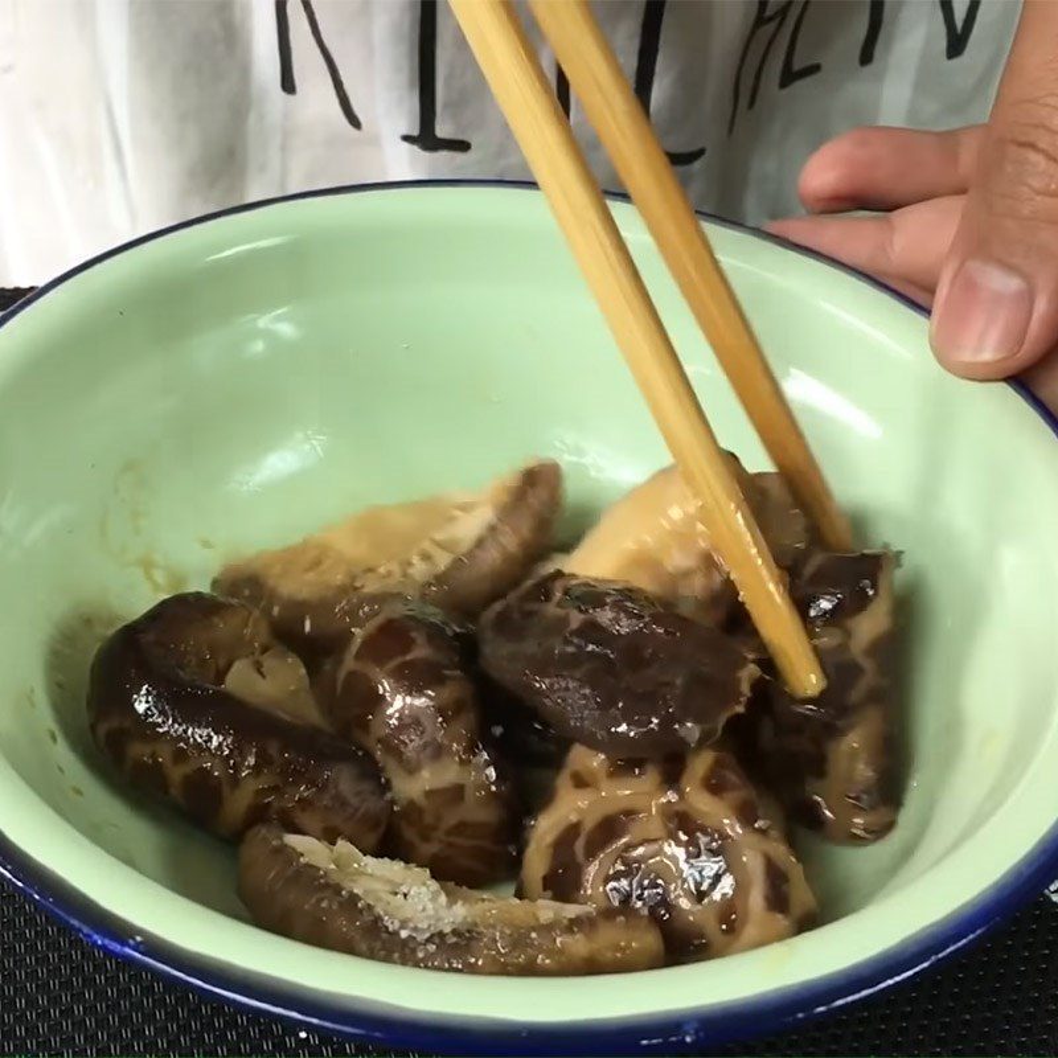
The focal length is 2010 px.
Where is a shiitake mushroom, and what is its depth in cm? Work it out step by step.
Position in the image: (426, 914)
Edges: (240, 878), (660, 962)
Size in the image = √((660 − 240)² + (962 − 878)²) = 428 px
Physical size ≈ 5.4 cm
Distance from the camera = focal length × physical size ÷ size in the image = 2010 × 5.4 ÷ 428 = 25.4 cm
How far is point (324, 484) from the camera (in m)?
0.35
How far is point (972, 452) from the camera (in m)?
0.30
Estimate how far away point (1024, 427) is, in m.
0.29
